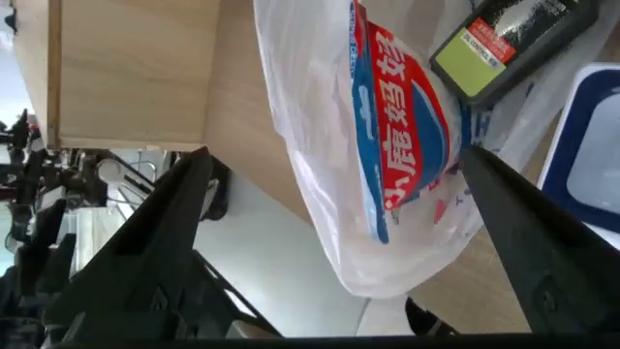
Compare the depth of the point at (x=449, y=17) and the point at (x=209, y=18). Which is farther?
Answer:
Looks like the point at (x=209, y=18).
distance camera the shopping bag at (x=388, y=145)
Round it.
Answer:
I'd estimate 22 cm.
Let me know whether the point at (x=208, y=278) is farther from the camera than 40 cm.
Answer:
yes
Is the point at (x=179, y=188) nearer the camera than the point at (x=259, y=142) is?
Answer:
yes
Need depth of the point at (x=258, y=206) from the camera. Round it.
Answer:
Looks like 180 cm.
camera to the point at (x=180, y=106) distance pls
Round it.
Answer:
That's 62 cm.
